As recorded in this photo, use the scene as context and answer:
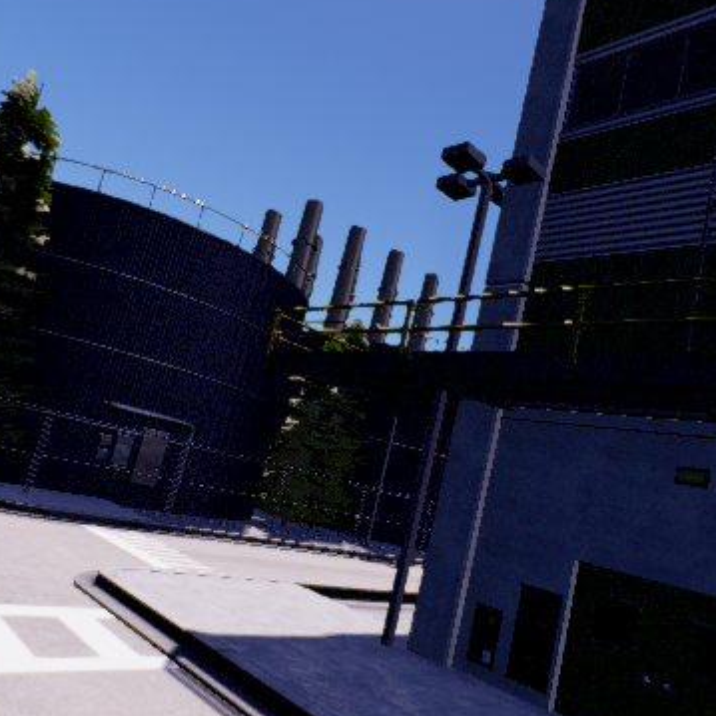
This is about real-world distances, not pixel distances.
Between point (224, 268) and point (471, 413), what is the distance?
63.8ft

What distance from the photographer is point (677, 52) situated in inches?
477

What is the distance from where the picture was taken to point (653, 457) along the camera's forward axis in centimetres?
990

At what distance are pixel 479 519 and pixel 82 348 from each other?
789 inches

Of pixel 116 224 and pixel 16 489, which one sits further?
pixel 116 224

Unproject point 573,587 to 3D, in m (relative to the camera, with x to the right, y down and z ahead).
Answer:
(3.59, 3.83, 10.29)

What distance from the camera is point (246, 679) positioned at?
8.52 metres

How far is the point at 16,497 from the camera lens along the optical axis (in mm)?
20599

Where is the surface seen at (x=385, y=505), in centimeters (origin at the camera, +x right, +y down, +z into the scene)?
(179, 925, 3924)

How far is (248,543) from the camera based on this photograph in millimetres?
23898

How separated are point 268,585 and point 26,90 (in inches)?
797

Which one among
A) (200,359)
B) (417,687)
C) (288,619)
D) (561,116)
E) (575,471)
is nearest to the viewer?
(417,687)

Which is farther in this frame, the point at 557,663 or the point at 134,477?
the point at 134,477

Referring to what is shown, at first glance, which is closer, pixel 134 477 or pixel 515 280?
pixel 515 280

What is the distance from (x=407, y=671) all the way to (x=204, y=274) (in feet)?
71.4

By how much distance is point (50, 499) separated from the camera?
2200 cm

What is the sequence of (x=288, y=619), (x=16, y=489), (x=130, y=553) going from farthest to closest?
1. (x=16, y=489)
2. (x=130, y=553)
3. (x=288, y=619)

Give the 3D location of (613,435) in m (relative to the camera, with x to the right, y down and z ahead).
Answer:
(4.31, 1.33, 10.50)

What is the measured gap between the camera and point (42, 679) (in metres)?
7.57

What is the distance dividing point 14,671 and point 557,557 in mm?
8006

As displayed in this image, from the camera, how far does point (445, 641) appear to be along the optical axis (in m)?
11.3

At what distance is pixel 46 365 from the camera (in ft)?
85.3

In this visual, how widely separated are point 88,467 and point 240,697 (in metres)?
20.0
